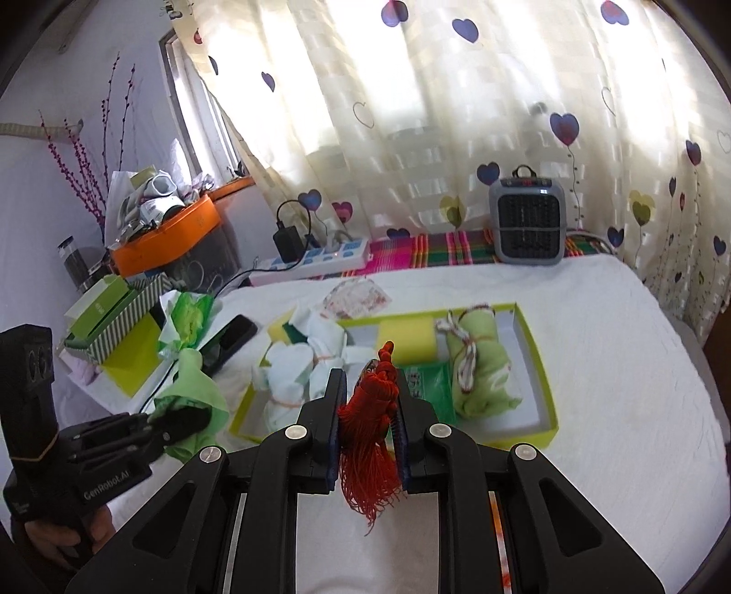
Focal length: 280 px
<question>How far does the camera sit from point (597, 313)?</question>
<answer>It's 24.8 centimetres away.</answer>
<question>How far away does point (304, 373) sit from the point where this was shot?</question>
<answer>Its depth is about 24.5 centimetres.</answer>
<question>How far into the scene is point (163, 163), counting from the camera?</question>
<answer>Roughly 49.9 centimetres from the viewpoint.</answer>
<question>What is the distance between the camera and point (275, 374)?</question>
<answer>Looks like 23.6 centimetres.</answer>
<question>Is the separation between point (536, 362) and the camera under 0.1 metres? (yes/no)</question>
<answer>No</answer>
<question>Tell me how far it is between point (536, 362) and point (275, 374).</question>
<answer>Best guess: 22.9 centimetres.</answer>
